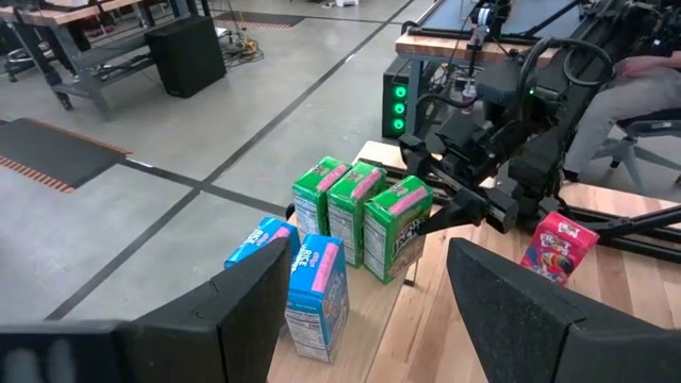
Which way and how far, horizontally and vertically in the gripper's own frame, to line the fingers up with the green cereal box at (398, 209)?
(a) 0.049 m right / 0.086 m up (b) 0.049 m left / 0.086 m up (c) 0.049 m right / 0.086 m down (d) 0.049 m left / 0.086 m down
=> (c) 0.049 m right / 0.086 m down
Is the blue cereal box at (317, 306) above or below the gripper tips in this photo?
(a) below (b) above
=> (a) below
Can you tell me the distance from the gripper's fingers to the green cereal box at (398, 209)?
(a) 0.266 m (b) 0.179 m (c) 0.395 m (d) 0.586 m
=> (a) 0.266 m
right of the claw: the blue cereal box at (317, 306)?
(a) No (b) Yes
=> (a) No
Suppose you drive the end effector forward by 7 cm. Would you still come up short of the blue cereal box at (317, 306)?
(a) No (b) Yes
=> (b) Yes
